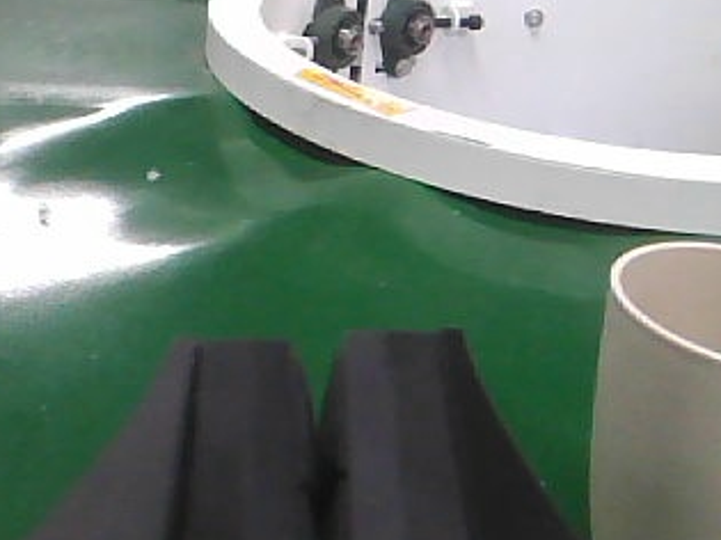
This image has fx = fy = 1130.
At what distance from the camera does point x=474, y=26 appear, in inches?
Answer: 42.9
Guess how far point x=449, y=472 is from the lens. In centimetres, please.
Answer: 9.7
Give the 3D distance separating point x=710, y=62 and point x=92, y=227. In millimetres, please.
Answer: 744
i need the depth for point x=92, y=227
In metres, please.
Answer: 0.545
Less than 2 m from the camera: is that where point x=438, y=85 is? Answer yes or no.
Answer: Yes.
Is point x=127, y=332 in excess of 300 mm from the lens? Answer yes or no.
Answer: Yes.
